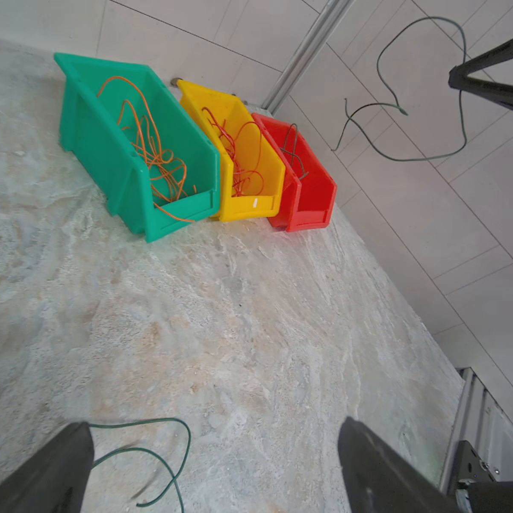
### Direction check: does moving the red bin at (318,193) to the green bin at (93,136) mean going left or right in the image?
left

### Looking at the gripper camera image, is the green bin at (93,136) wider than 6cm?
yes

### If the green bin at (93,136) stays put, does the red bin at (318,193) need a nudge closer to the camera or farther from the camera to meet it?
closer

